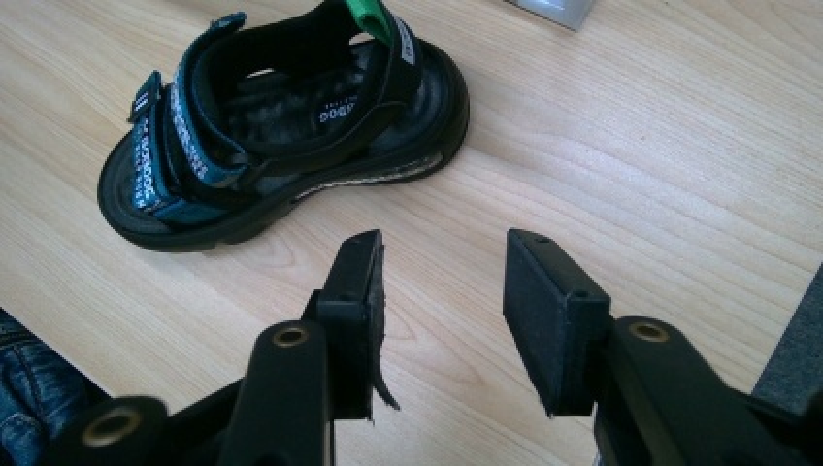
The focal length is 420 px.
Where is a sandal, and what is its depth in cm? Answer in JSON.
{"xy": [296, 111], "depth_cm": 21.0}
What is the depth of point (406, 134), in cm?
19.2
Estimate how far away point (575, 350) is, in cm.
7.4
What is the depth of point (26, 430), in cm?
26.0
